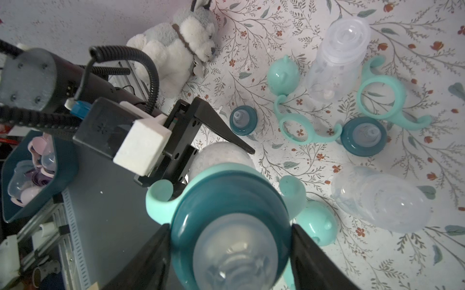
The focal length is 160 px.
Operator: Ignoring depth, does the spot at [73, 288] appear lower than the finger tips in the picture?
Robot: yes
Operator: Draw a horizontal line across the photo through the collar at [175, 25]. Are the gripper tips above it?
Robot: no
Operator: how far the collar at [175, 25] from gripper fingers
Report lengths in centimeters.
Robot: 44.5
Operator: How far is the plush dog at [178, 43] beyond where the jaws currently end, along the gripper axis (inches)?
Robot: 14.6
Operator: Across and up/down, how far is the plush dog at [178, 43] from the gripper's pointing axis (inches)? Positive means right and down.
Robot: (-4.9, -4.3)
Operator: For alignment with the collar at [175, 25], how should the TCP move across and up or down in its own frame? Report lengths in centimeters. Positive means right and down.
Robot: (-13.6, -14.7)
